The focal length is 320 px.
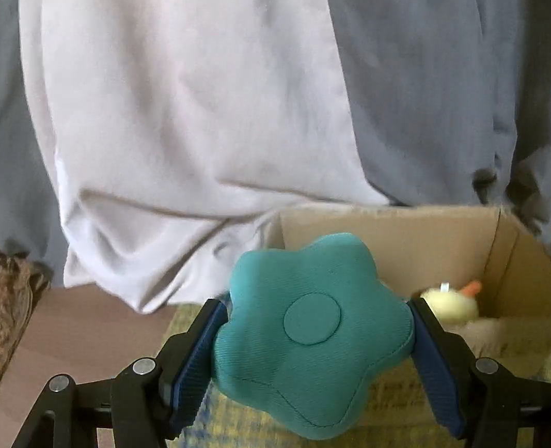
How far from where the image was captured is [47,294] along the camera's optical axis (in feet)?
1.60

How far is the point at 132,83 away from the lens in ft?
0.96

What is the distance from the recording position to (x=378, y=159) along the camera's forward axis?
42.6 centimetres

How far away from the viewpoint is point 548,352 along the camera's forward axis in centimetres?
15.8

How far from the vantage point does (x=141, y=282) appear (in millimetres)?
389

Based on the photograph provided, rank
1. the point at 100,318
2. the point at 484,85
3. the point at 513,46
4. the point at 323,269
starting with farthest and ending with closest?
the point at 100,318, the point at 513,46, the point at 484,85, the point at 323,269

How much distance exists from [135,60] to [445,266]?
0.41 m

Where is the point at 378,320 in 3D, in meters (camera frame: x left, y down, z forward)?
(-0.034, 0.032, 0.098)

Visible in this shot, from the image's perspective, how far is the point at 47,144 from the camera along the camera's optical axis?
0.40 meters

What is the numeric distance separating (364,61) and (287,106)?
116 millimetres

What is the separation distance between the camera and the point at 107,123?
0.29 metres

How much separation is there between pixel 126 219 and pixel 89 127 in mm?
139

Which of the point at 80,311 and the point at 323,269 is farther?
the point at 80,311

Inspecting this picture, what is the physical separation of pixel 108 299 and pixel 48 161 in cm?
24.4

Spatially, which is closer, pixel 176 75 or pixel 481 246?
pixel 481 246

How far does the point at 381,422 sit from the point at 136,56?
0.44 m

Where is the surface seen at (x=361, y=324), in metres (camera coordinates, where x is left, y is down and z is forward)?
(-0.028, 0.033, 0.099)

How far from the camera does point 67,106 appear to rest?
272 mm

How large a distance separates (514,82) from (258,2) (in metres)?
0.35

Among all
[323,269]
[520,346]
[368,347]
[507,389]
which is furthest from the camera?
[520,346]

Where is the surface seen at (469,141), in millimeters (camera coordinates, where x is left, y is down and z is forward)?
(-231, -100, 322)

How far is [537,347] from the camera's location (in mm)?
155

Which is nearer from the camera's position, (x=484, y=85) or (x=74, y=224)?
(x=484, y=85)
